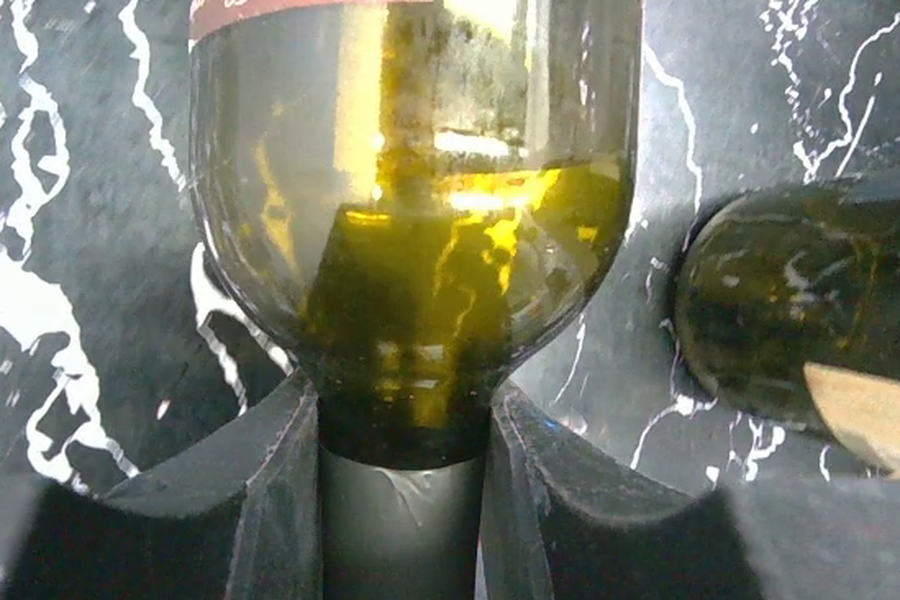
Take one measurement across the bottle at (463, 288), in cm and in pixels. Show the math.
True size ≈ 5.8 cm
Edge pixels: (227, 288), (594, 288)
Size in pixels = 594 − 227 = 367 px
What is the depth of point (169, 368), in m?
0.166
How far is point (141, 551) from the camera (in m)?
0.046
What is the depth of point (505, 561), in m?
0.095
